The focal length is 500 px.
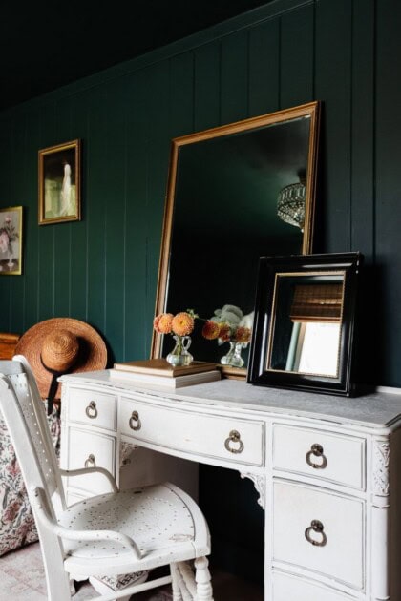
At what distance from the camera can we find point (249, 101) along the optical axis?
7.54ft

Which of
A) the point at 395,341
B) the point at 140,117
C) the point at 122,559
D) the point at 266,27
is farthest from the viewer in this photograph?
the point at 140,117

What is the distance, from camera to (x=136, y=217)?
276 cm

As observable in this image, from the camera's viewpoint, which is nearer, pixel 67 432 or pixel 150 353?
pixel 67 432

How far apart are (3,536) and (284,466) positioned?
5.15ft

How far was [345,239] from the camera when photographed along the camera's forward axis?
6.56 ft

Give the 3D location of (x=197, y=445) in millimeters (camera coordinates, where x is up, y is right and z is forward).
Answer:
(-494, -11, 1712)

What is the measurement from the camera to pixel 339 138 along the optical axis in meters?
2.02

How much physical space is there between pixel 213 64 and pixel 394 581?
222cm

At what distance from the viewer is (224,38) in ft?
7.80

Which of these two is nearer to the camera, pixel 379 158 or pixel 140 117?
pixel 379 158

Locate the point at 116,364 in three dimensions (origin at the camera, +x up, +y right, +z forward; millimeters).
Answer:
(-270, -350, 2115)

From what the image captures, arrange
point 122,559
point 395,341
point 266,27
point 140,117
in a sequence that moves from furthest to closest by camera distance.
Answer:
point 140,117 → point 266,27 → point 395,341 → point 122,559

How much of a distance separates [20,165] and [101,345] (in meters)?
1.49

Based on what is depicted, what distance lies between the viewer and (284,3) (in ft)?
7.12

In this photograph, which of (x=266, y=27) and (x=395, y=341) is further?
(x=266, y=27)

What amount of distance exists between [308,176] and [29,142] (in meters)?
2.18

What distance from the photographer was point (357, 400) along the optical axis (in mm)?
1692

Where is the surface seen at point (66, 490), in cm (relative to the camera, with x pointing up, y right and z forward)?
(-81, -57, 216)

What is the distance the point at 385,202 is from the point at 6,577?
2.23 meters

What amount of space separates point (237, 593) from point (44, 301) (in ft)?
6.71

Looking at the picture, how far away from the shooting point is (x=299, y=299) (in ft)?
6.35

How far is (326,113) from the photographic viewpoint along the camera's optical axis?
6.75 feet
